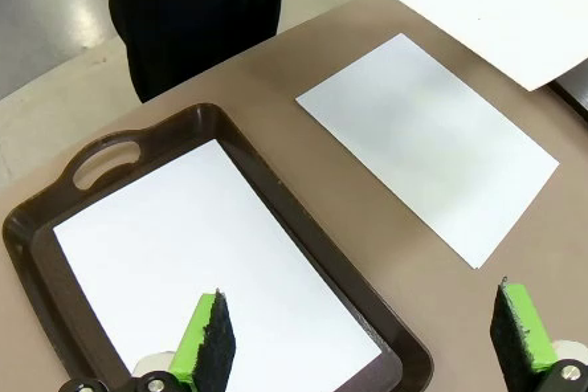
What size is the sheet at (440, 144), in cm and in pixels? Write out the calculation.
Actual span ≈ 29.7 cm
Endpoints: (354, 62), (518, 218)
Apparent span = √((518 - 354)² + (218 - 62)²) = 226 px
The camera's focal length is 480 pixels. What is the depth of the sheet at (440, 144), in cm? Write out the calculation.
Distance = focal length × actual span / apparent span = 480 × 29.7 / 226 = 63.1 cm
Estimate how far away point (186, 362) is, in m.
0.103
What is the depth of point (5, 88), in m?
1.518
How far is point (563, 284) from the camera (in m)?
0.519
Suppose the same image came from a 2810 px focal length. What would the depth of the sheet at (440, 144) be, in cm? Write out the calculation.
Distance = focal length × actual span / apparent span = 2810 × 29.7 / 226 = 369.3 cm
